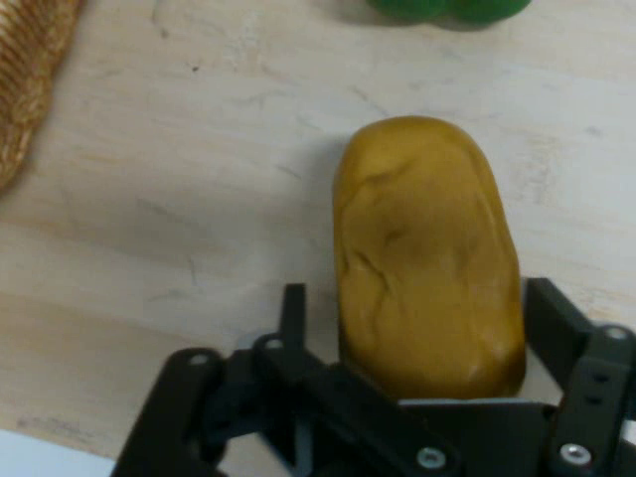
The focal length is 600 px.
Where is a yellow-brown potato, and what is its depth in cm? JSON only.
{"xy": [427, 265], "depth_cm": 16.7}
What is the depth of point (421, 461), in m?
0.093
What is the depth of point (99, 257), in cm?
20.5
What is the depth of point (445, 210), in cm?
17.0
